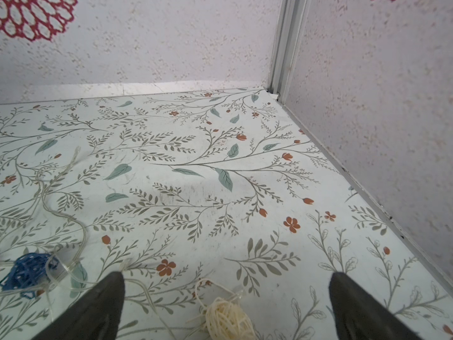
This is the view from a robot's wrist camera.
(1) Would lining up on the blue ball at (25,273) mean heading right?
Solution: No
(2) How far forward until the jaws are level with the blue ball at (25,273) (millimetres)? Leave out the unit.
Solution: 41
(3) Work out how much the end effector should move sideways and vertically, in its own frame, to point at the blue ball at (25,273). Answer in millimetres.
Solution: 149 left and 47 down
